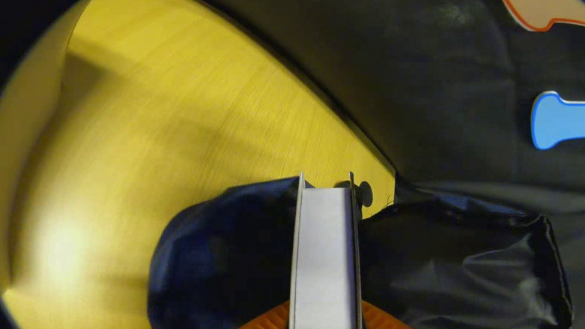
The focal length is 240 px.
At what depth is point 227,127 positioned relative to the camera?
27.6 cm

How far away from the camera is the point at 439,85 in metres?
0.27

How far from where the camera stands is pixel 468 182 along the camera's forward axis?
443 millimetres

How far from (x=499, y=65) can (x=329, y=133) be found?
29.7 cm

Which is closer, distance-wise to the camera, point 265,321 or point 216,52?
point 265,321

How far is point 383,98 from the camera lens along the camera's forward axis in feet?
1.14

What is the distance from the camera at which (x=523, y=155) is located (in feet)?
0.93

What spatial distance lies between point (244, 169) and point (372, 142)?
1.049 ft

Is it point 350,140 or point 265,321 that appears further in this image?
point 350,140

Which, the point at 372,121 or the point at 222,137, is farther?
the point at 372,121

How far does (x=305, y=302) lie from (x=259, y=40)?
384mm

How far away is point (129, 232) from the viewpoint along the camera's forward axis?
183 millimetres

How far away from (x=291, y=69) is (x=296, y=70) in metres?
0.01

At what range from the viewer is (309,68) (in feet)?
1.16

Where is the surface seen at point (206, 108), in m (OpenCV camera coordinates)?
(-0.101, -0.076, 0.262)

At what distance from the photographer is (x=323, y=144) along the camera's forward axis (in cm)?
39.1

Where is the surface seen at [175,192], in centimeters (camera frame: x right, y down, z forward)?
(-12.0, 2.8, 22.4)
